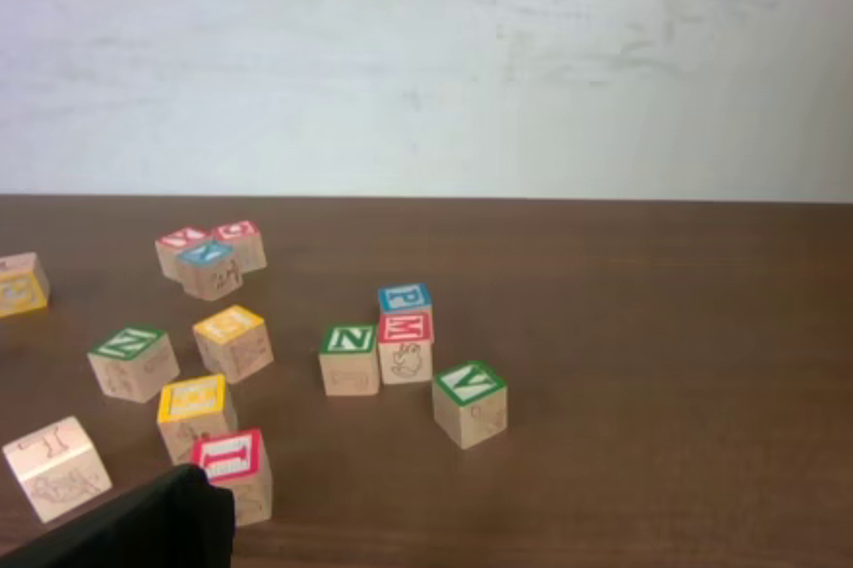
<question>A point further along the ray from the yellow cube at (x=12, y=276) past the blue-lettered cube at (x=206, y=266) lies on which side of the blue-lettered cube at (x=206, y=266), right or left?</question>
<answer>Right.</answer>
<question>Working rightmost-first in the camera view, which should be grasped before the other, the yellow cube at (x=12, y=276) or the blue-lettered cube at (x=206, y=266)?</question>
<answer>The blue-lettered cube.</answer>
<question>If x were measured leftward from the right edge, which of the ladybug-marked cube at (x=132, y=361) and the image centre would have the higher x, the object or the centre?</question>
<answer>The object.</answer>
